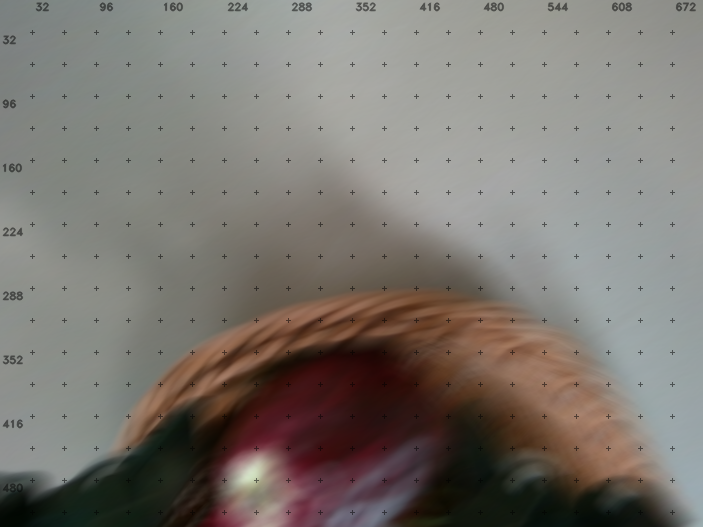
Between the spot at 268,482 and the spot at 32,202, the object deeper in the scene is the spot at 32,202.
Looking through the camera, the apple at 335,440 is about 6.0 inches away.
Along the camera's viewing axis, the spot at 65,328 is 8.8 inches out.
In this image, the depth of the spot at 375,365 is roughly 6.8 inches.
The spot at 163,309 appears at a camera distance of 8.7 inches.
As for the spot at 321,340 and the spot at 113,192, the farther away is the spot at 113,192.
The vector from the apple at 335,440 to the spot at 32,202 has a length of 7.2 inches.
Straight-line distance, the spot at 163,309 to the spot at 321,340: 4.3 inches.
